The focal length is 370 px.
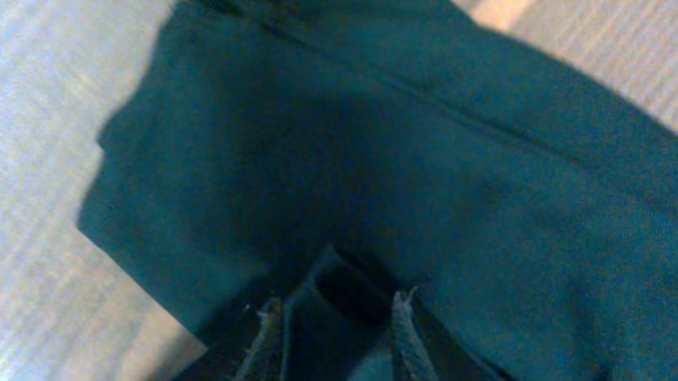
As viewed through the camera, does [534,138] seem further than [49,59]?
No

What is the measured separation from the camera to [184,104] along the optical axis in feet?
0.552

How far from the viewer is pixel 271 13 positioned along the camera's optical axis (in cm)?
16.2

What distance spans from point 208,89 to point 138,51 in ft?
0.164

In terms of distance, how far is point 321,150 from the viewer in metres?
0.154

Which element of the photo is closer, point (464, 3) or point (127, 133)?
point (464, 3)

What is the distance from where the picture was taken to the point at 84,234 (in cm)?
17.3

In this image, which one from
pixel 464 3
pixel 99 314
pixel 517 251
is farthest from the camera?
pixel 99 314

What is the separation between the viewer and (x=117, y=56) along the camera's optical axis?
184mm

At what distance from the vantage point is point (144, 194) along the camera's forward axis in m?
0.169

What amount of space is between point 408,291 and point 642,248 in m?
0.081

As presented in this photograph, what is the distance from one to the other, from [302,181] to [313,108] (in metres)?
0.032

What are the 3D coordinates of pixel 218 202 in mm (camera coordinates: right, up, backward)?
(-53, -5, -161)

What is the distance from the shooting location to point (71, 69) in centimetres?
18.9

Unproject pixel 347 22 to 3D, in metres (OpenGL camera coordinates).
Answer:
(0.004, 0.072, -0.156)

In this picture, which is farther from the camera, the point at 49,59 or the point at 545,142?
the point at 49,59

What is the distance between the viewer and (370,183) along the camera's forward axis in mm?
148

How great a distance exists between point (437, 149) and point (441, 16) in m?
0.056

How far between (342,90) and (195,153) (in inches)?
2.84

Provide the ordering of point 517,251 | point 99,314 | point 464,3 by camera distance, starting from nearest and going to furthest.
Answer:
point 517,251 → point 464,3 → point 99,314

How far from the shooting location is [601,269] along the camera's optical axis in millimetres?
126

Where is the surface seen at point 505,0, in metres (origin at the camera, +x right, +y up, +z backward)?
(0.069, 0.079, -0.150)

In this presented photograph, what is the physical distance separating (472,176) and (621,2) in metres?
0.091
